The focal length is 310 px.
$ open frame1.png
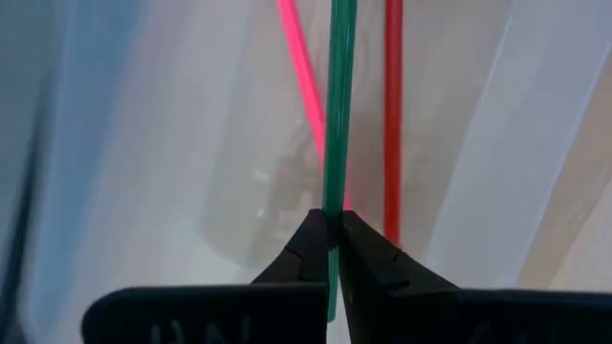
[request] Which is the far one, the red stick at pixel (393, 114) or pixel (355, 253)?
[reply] The red stick at pixel (393, 114).
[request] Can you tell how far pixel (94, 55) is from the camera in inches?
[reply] 6.5 inches.
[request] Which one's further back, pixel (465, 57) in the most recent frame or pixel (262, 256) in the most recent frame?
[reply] Pixel (262, 256) in the most recent frame.
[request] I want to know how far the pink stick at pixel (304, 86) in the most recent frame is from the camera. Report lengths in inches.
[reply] 6.0 inches.
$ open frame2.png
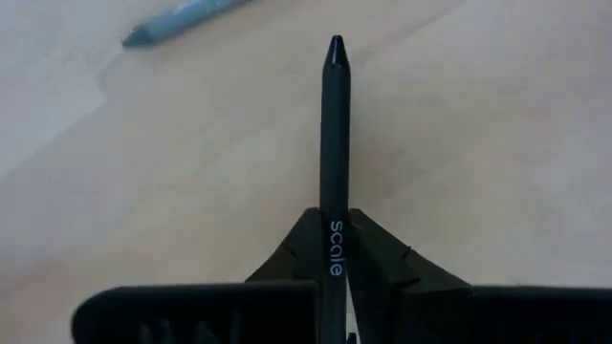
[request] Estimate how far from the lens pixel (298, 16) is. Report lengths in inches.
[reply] 5.2 inches.
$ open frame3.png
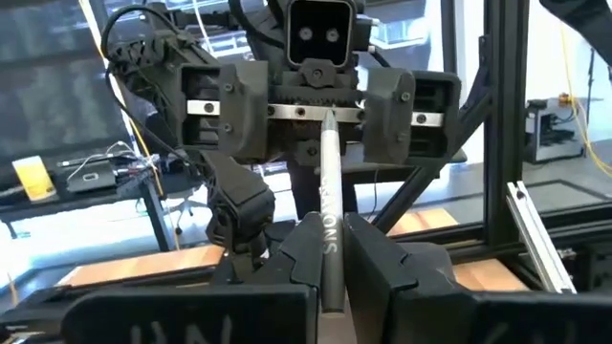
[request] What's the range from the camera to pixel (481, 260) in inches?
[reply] 17.2 inches.
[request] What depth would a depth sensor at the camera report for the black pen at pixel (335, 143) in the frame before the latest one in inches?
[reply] 4.0 inches.
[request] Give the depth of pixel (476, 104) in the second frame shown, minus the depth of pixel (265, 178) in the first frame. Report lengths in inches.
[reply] -1.4 inches.
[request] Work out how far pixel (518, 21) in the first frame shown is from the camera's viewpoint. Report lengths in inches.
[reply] 5.4 inches.
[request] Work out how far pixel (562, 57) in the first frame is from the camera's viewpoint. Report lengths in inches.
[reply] 5.4 inches.
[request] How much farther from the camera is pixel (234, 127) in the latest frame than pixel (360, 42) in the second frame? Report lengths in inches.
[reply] 2.6 inches.
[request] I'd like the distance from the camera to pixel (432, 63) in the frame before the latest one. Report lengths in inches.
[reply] 5.0 inches.
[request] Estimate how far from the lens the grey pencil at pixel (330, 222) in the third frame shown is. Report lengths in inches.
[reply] 3.9 inches.
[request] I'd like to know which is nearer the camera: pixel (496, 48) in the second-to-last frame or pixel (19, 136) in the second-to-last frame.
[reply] Pixel (496, 48) in the second-to-last frame.
